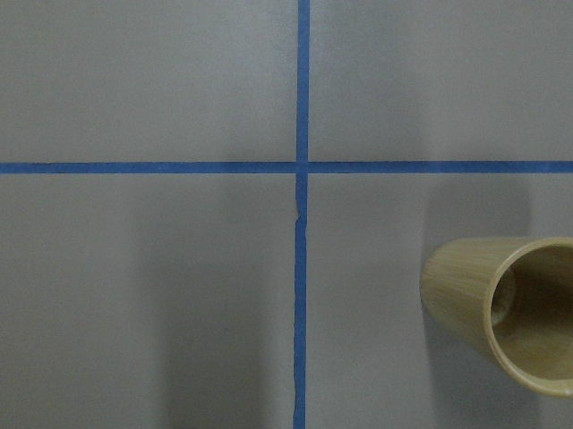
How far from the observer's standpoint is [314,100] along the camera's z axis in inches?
13.95

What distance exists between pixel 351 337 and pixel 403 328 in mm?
44

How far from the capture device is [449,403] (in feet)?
1.117

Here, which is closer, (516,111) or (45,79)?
(516,111)

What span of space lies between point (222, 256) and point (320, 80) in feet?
0.564

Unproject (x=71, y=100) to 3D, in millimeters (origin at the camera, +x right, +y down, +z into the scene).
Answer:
(-191, -100, 365)

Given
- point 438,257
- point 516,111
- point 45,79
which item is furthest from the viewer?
point 45,79

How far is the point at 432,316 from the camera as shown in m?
0.330

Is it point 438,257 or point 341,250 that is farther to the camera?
point 341,250

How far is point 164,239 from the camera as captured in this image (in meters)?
0.357

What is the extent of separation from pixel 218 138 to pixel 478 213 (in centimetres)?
22.8

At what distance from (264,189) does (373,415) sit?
0.689 feet

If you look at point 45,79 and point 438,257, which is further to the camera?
point 45,79

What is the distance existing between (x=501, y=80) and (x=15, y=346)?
47.6 cm

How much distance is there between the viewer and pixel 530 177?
13.48 inches

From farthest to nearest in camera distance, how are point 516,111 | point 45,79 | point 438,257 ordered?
point 45,79 → point 516,111 → point 438,257

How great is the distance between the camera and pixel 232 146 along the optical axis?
357 mm

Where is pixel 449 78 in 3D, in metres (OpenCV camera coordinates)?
(0.137, -0.114, 0.348)

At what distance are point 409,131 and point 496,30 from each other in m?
0.112

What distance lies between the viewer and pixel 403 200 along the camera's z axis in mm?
347

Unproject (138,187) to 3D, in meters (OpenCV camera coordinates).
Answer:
(-0.130, -0.023, 0.360)

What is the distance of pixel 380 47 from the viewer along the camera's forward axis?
0.353 m

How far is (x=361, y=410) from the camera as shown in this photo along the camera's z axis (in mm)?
344
